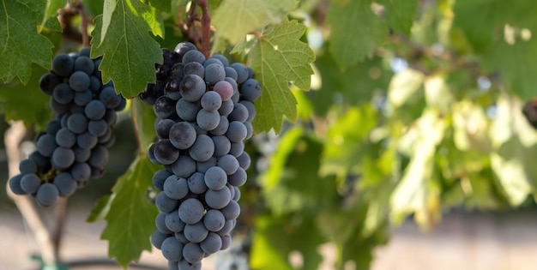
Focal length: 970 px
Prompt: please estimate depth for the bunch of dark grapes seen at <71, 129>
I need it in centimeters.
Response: about 77.5 centimeters

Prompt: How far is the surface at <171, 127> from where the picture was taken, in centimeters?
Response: about 69.8 centimeters

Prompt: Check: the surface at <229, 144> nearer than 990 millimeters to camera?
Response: yes

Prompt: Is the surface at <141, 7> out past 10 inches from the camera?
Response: yes

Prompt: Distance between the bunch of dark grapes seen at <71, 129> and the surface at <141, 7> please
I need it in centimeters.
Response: about 12.3 centimeters

